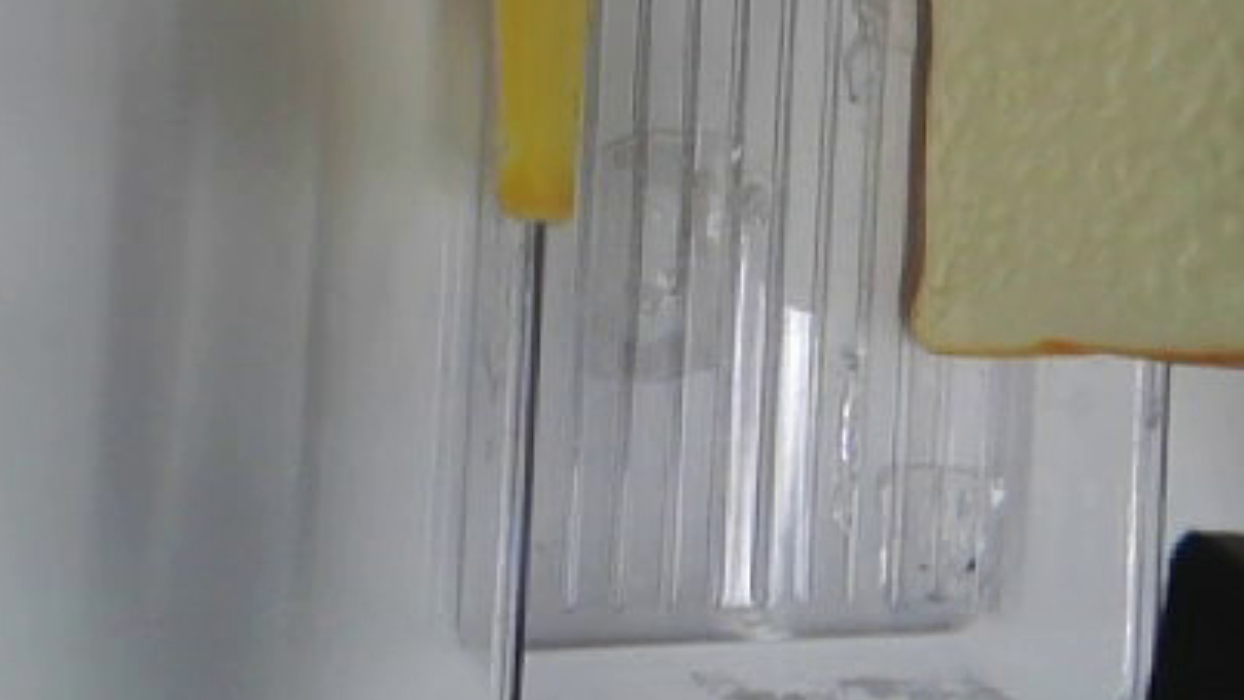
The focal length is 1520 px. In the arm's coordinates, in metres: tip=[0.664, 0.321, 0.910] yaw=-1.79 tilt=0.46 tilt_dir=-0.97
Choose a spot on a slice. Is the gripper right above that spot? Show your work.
Slice: pixel (1233, 124)
Spot straight below the gripper: (232, 380)
Gap right in the image ≈ 0.157 m
Gap up in the image ≈ 0.051 m
Image right, in the arm's axes = (cos(yaw), sin(yaw)) = (cos(-1.79), sin(-1.79)) = (-0.217, -0.976)
Image up, in the arm's axes = (-sin(yaw), cos(yaw)) = (0.976, -0.217)
Move = gap right × image right + gap up × image up = 0.157 × (-0.217, -0.976) + 0.051 × (0.976, -0.217) = (0.016, -0.164) m
Goal = tip + move = (0.664, 0.321) + (0.016, -0.164) = (0.680, 0.157) m
Length of the move = √(0.016² + (-0.164)²) = 0.165 m
Lined up (within 0.02 m)? 0.165 ≥ 0.02, so no
